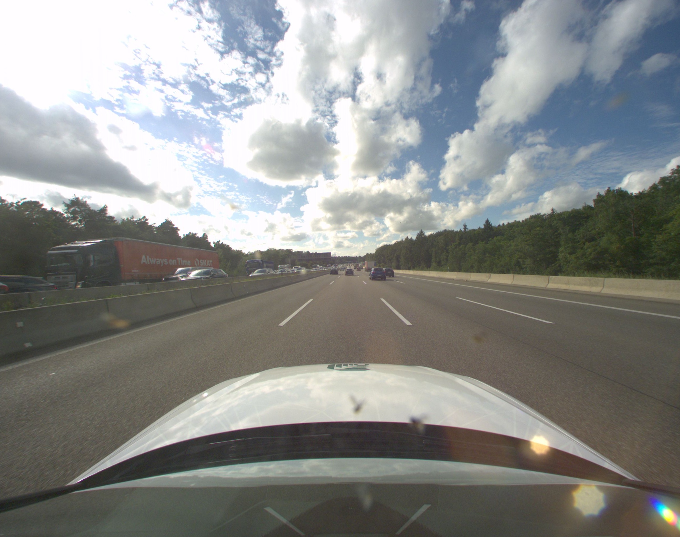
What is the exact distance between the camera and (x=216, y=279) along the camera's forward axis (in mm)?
14745

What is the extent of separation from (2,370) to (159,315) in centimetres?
434

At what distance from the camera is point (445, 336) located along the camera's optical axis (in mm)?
5578

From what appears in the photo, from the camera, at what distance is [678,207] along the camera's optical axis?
3344cm

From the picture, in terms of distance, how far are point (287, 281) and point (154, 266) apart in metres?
11.1

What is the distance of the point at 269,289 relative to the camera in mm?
18927

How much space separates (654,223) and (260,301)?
61.5m

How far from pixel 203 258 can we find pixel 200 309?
21.8m

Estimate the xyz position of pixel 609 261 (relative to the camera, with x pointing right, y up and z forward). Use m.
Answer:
(36.56, 0.70, 35.13)

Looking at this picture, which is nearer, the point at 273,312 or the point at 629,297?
the point at 273,312

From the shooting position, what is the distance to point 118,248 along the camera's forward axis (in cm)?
1853

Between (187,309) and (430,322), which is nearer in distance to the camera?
(430,322)

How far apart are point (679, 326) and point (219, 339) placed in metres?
10.8

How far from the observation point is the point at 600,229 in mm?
50028

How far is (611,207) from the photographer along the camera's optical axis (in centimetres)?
4310

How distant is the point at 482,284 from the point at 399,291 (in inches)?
366

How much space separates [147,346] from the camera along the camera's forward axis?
509cm

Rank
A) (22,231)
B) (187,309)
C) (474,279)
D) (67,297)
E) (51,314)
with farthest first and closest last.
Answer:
(22,231) > (474,279) > (187,309) > (67,297) > (51,314)

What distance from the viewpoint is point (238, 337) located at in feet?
18.6

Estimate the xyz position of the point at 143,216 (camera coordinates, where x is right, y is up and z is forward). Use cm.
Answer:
(-5794, 1423, 7317)

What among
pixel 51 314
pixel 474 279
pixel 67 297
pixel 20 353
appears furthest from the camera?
pixel 474 279

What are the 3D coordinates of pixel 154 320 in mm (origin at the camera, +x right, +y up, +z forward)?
(-5862, -1621, 7845)

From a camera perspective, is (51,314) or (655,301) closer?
(51,314)
